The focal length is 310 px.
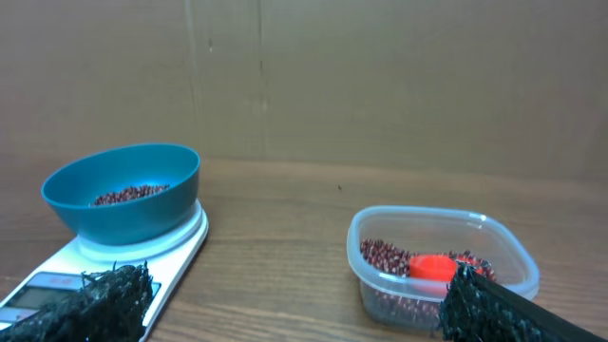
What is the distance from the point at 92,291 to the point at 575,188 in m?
0.70

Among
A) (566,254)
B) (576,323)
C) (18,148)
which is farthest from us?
(18,148)

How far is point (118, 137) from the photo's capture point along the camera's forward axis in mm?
686

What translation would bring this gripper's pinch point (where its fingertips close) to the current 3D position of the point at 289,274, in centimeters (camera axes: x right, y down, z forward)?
(-1.4, 8.4, 25.7)

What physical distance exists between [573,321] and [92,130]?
2.830 feet

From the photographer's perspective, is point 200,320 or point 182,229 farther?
point 182,229

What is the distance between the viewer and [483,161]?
58.5 cm

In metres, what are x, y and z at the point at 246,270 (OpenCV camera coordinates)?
(-0.064, 0.116, 0.357)

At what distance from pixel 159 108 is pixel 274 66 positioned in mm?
264

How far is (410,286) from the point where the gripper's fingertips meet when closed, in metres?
0.18

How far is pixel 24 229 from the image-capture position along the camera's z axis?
431 mm

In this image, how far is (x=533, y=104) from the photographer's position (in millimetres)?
533

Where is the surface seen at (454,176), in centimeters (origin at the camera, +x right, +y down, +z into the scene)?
(28.9, 1.2, 58.1)

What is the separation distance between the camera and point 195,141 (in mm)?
660

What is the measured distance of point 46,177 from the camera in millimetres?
584

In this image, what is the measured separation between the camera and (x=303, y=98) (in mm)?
592

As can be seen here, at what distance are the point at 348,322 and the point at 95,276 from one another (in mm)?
261

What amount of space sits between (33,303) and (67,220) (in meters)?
0.08

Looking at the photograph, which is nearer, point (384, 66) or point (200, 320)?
point (200, 320)

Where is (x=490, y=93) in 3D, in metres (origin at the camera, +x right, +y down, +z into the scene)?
(0.333, -0.134, 0.538)

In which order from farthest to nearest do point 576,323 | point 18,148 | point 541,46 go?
point 18,148 > point 541,46 > point 576,323

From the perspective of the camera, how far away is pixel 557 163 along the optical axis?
0.56 m

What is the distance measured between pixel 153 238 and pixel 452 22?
0.55 metres

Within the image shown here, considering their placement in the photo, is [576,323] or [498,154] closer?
[576,323]

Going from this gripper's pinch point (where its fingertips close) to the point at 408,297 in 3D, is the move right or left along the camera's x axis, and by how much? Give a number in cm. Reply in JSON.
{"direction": "right", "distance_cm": 8.6}

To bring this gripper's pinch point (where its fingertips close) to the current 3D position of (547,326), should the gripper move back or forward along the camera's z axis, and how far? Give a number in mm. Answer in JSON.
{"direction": "back", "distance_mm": 34}

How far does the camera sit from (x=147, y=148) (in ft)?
1.42
